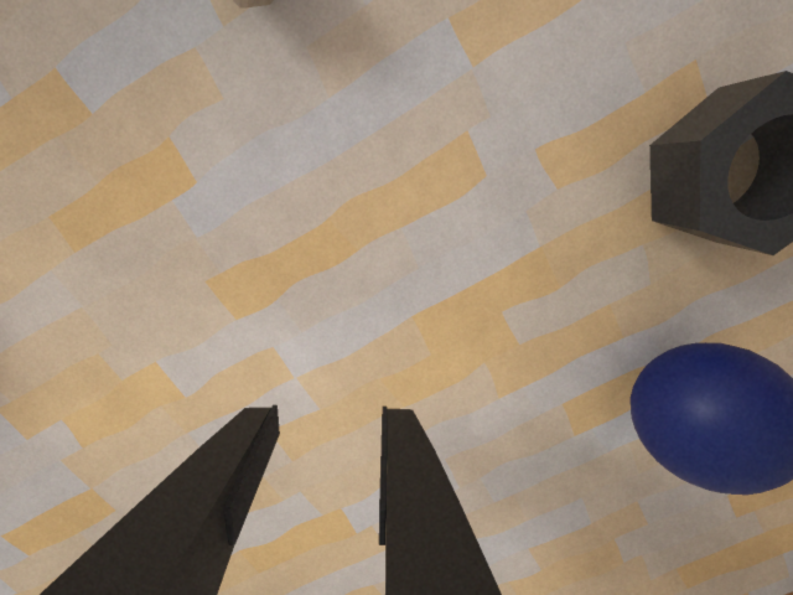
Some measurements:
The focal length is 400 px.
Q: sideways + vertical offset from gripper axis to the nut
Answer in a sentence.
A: The in-plane displacement between the gripper axis and the nut amounts to 93mm to the right and 64mm up.
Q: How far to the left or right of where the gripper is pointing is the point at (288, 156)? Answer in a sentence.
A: The lateral move that lines the hand up with the point at (288, 156) is 14mm to the left.
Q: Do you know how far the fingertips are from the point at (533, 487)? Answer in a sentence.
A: The gap between the jaw tips and the point at (533, 487) is about 95mm.
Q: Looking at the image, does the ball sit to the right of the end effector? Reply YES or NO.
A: YES
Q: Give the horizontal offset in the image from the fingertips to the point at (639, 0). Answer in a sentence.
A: The side-to-side move that centers the gripper on the point at (639, 0) is 81mm to the right.
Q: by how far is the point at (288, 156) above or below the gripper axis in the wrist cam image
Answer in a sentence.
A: According to the wrist camera, the point at (288, 156) sits relative to the claw's center line at 65mm up.
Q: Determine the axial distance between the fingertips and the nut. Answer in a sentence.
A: Measured along the approach axis, the fingertips are short of the nut by 14mm.
